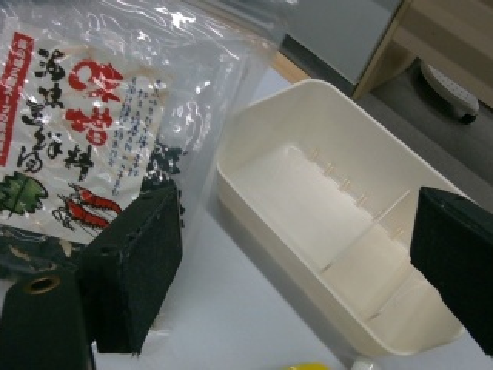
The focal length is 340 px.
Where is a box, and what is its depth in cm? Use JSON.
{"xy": [321, 176], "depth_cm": 37.8}
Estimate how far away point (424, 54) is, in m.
1.29
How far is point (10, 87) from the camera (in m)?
0.20
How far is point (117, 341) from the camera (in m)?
0.07
